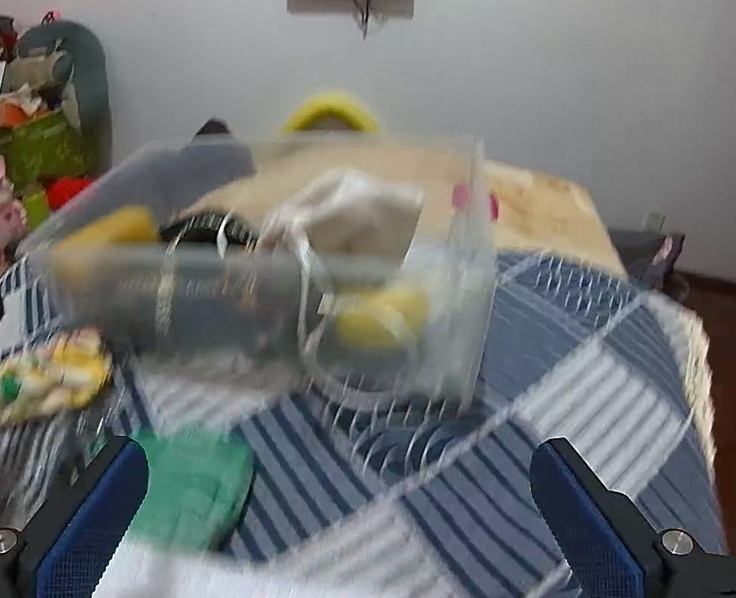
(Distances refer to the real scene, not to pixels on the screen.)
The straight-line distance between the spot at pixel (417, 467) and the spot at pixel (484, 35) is 148 cm.
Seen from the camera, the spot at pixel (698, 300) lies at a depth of 160 cm.
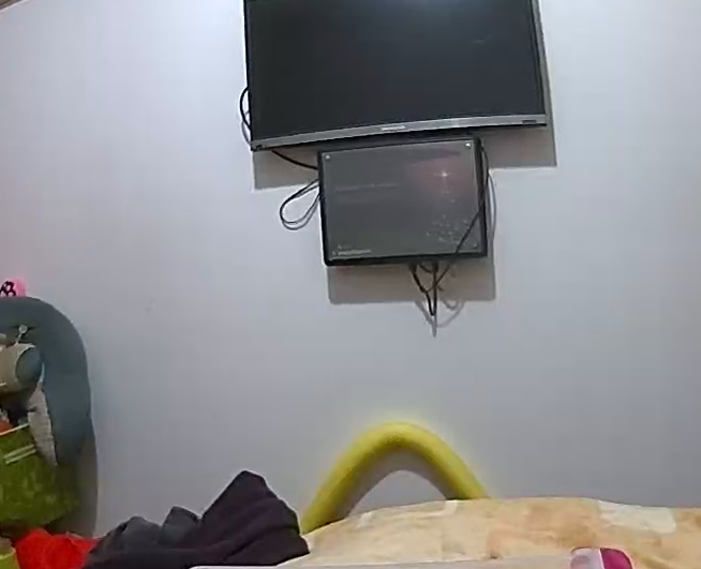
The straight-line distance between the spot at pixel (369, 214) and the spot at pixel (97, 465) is 109 cm.
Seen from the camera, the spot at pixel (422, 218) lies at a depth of 154 cm.
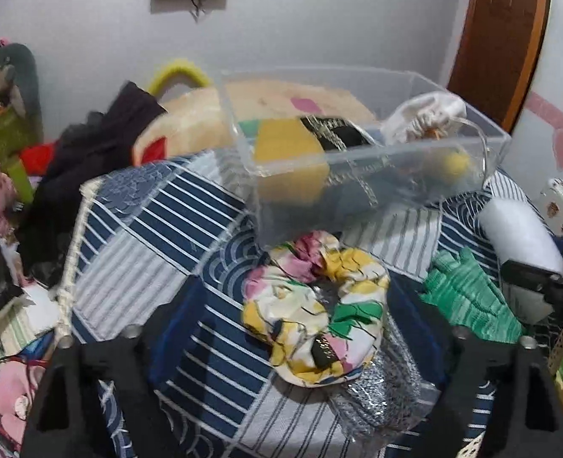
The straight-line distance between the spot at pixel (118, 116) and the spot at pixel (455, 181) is 78 cm.
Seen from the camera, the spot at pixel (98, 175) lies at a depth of 50 cm.
